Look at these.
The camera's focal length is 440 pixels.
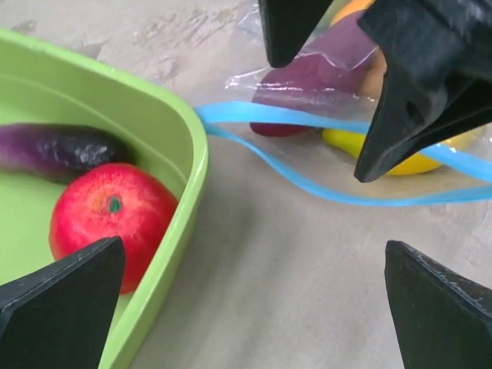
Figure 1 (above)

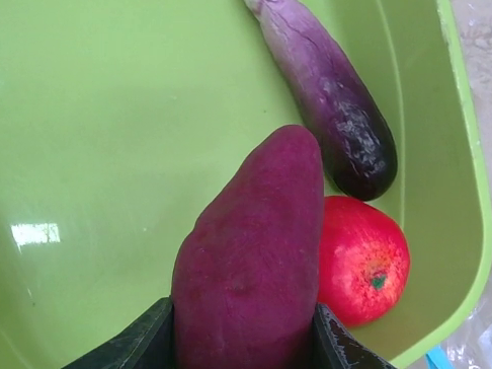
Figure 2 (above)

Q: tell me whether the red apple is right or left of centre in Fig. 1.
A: left
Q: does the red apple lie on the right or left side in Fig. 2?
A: right
